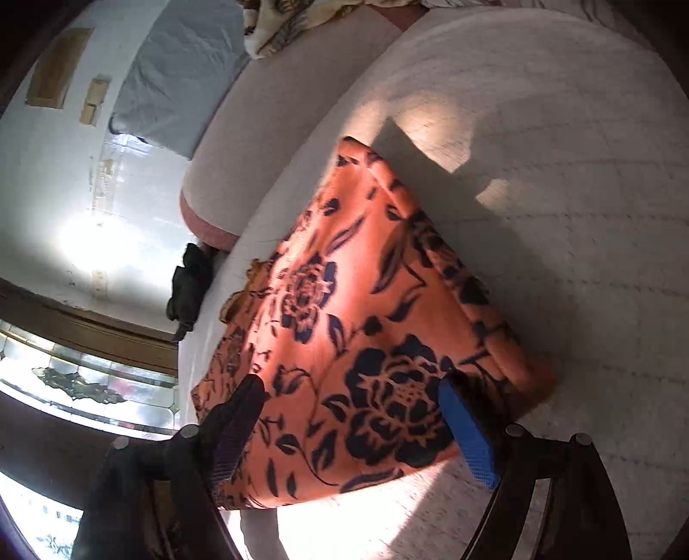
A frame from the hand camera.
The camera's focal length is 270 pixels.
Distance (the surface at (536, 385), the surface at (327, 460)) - 12 cm
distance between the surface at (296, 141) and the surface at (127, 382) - 127 cm
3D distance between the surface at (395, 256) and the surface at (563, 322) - 9 cm
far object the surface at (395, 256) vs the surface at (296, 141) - the surface at (296, 141)
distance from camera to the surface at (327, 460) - 13 cm
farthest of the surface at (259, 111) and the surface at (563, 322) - the surface at (259, 111)
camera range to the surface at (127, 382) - 90 cm
